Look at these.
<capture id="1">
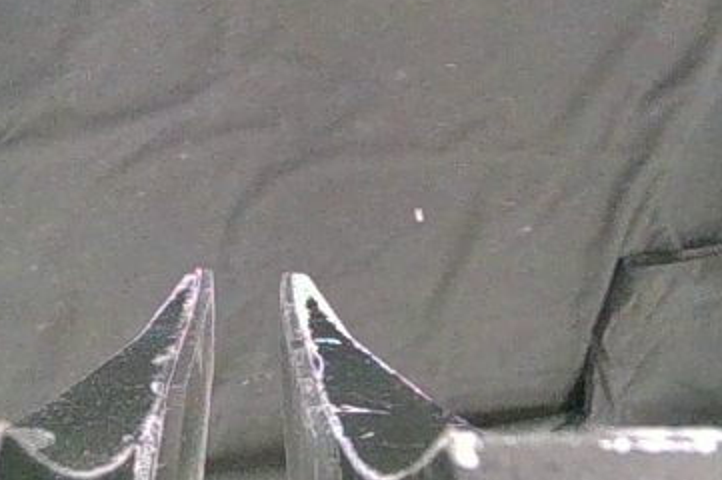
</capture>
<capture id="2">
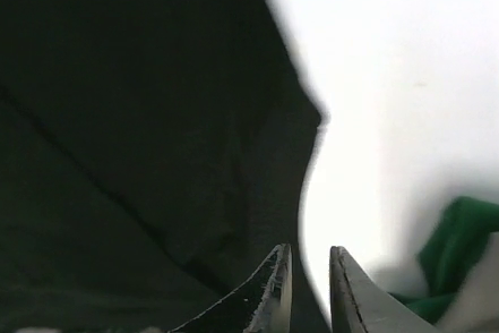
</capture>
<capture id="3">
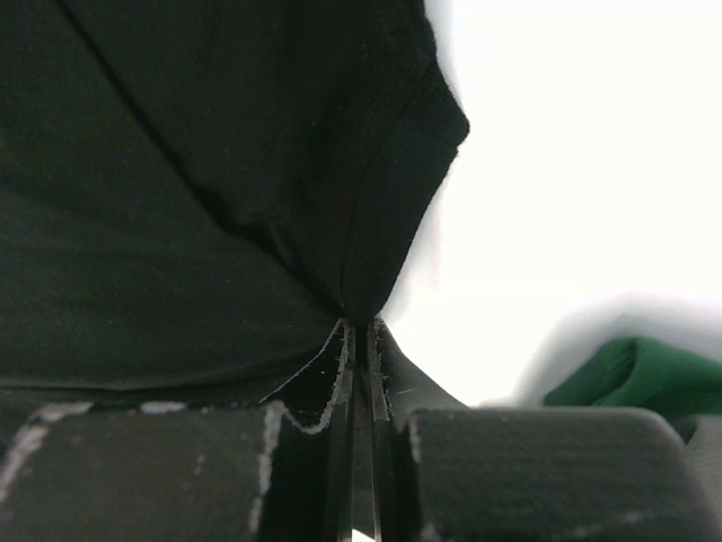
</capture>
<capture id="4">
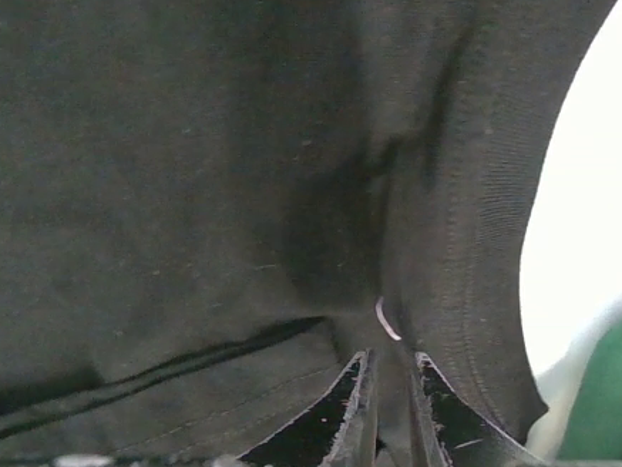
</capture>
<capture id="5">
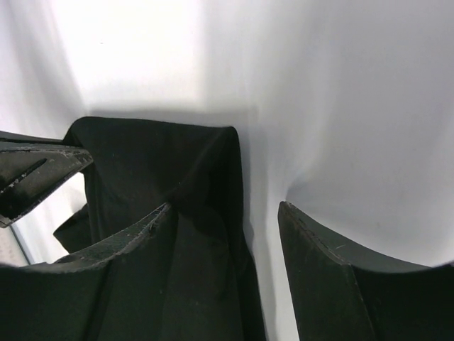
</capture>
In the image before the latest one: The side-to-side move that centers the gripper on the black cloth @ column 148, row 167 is 5.8 centimetres to the left.
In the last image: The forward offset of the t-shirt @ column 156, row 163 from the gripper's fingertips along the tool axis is 3.7 centimetres.
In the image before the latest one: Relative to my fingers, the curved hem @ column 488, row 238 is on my right.
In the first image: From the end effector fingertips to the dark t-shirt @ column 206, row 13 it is 19.7 centimetres.
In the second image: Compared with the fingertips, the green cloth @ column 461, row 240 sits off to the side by 7.4 centimetres to the right.
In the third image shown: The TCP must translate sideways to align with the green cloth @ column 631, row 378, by 8.4 centimetres to the right.
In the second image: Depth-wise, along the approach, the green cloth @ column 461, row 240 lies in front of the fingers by 4.3 centimetres.
